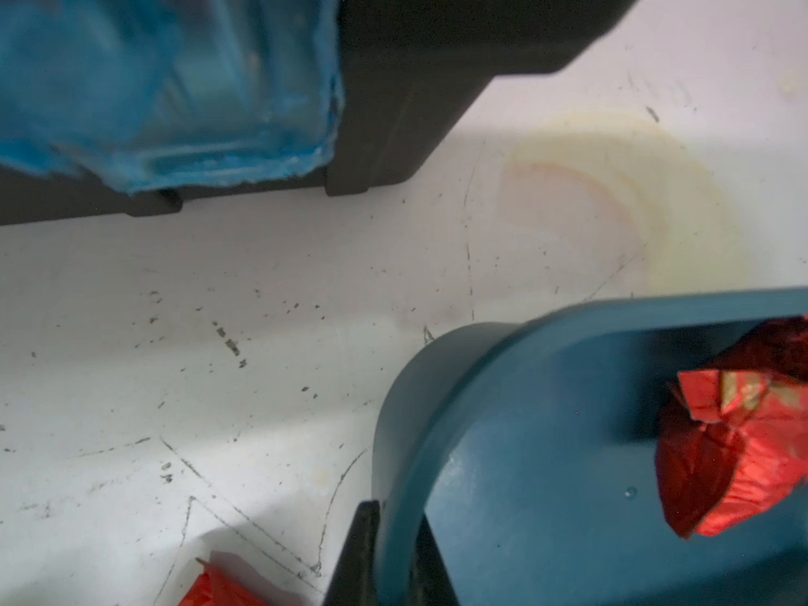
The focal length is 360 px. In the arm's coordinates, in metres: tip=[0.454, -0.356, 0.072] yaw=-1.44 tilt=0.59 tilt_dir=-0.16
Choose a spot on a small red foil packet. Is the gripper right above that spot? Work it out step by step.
Small red foil packet: at (760, 415)
Where the gripper would land: (388, 521)
Gap right in the image ≈ 0.118 m
Gap up in the image ≈ 0.023 m
Image right, in the arm's axes = (cos(yaw), sin(yaw)) = (cos(-1.44), sin(-1.44)) = (0.130, -0.991)
Image up, in the arm's axes = (-sin(yaw), cos(yaw)) = (0.991, 0.130)
Move = gap right × image right + gap up × image up = 0.118 × (0.130, -0.991) + 0.023 × (0.991, 0.130) = (0.038, -0.114) m
Target = tip + move = (0.454, -0.356) + (0.038, -0.114) = (0.492, -0.470) m
Distance to move = √(0.038² + (-0.114)²) = 0.120 m
Lined up (within 0.02 m)? 0.120 ≥ 0.02, so no
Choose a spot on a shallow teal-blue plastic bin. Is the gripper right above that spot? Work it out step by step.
Shallow teal-blue plastic bin: at (515, 442)
Where the gripper would land: (388, 521)
Gap right in the image ≈ 0.063 m
Gap up in the image ≈ 0.007 m
Image right, in the arm's axes = (cos(yaw), sin(yaw)) = (cos(-1.44), sin(-1.44)) = (0.130, -0.991)
Image up, in the arm's axes = (-sin(yaw), cos(yaw)) = (0.991, 0.130)
Move = gap right × image right + gap up × image up = 0.063 × (0.130, -0.991) + 0.007 × (0.991, 0.130) = (0.015, -0.062) m
Target = tip + move = (0.454, -0.356) + (0.015, -0.062) = (0.469, -0.418) m
Distance to move = √(0.015² + (-0.062)²) = 0.064 m
Lined up (within 0.02 m)? 0.064 ≥ 0.02, so no
